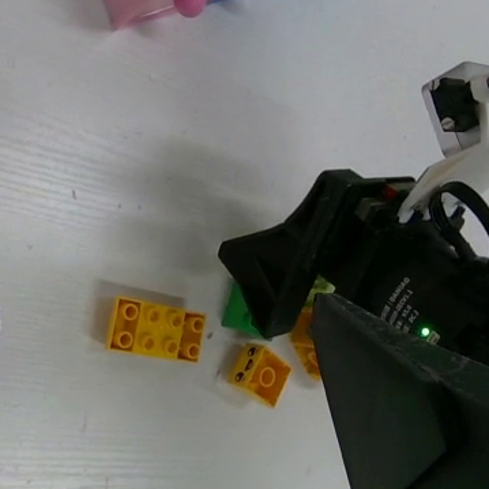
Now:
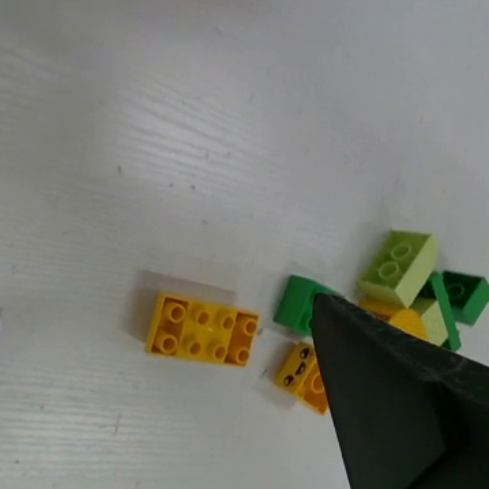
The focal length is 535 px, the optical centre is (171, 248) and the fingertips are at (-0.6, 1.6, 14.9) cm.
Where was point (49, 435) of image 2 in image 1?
[22, 430]
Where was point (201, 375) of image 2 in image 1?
[157, 370]
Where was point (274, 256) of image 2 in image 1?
[216, 266]
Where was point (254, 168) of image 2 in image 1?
[191, 190]
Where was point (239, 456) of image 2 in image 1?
[201, 450]
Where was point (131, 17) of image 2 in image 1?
[76, 69]
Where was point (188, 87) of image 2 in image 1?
[129, 125]
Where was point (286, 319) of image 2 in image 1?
[232, 322]
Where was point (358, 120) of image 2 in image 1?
[279, 150]
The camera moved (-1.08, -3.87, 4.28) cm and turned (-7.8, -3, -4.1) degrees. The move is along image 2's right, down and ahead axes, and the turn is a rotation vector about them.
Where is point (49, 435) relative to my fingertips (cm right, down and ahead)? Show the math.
Same point in image 1: (22, 430)
Lens distortion: small
Without the rotation = (22, 430) rotated by (7.8, 3, 4.1) degrees = (47, 341)
Disparity in y = 341 - 435 = -94 px
Pixels from centre = 341 - 248 = 93 px
Depth = (focal length * move down - pixels from centre * move ahead) / disparity = (535 * (-3.87) - 93 * 4.28) / (-94) = (-2070.45 - 398.04) / (-94) = -2468.49 / (-94) = 26.3 cm
Right of the camera = (x - centre x) * depth / focal length = (49 - 171) * 26.3 / 535 = -6.0 cm
Down from the camera = (y - centre y) * depth / focal length = (435 - 248) * 26.3 / 535 = 9.2 cm
From the fingertips = (right, down, depth) - fingertips = (-6.0, 9.2, 26.3) - (-0.6, 1.6, 14.9) = (-5.4, 7.6, 11.4) cm
If I closed now, would that point be between the fingertips? no
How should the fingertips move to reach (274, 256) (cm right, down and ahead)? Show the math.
Same point in image 1: (216, 266)
Lens distortion: small
Without the rotation = (216, 266) rotated by (7.8, 3, 4.1) degrees = (246, 197)
Disparity in y = 197 - 256 = -59 px
Pixels from centre = 197 - 248 = -51 px
Depth = (focal length * move down - pixels from centre * move ahead) / disparity = (535 * (-3.87) - (-51) * 4.28) / (-59) = (-2070.45 - (-218.28)) / (-59) = -1852.17 / (-59) = 31.4 cm
Right of the camera = (x - centre x) * depth / focal length = (274 - 171) * 31.4 / 535 = 6.0 cm
Down from the camera = (y - centre y) * depth / focal length = (256 - 248) * 31.4 / 535 = 0.5 cm
From the fingertips = (right, down, depth) - fingertips = (6.0, 0.5, 31.4) - (-0.6, 1.6, 14.9) = (6.6, -1.1, 16.5) cm
If I closed now, would that point be between the fingertips? no
